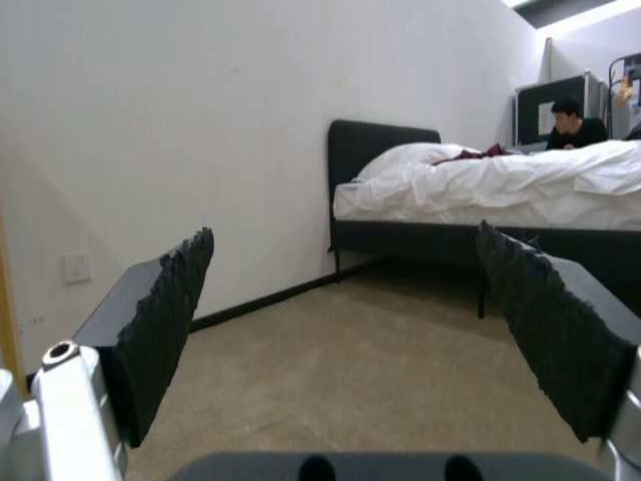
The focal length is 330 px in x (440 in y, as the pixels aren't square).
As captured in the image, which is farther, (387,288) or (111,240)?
(387,288)

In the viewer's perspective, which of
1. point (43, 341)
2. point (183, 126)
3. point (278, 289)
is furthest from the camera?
point (278, 289)

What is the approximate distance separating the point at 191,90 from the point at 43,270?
84.0 cm

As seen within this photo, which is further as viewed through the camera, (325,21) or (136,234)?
(325,21)

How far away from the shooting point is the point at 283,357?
131.6 cm

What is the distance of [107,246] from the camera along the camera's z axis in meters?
1.375

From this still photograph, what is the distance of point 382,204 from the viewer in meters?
1.868

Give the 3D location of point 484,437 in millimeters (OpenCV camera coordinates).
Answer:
(424, 379, 837)

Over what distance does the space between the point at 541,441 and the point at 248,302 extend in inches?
54.33

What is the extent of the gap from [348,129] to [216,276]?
116.5cm

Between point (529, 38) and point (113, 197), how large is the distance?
5.436 meters

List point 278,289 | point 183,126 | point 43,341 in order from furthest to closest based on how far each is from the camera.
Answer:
point 278,289 → point 183,126 → point 43,341

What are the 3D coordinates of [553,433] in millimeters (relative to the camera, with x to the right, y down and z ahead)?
(597, 369, 829)

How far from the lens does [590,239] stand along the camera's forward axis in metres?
1.212

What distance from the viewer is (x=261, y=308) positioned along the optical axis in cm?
186.3

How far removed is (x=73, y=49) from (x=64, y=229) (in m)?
0.532

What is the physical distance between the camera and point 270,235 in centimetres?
190.2

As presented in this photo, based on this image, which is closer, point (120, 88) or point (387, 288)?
point (120, 88)

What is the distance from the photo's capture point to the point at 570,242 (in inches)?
49.43

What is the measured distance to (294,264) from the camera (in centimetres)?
201.6

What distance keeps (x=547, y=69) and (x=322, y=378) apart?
5263 mm

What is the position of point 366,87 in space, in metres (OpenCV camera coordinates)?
(0.337, -0.847, 2.396)

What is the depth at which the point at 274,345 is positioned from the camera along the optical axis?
142.4cm
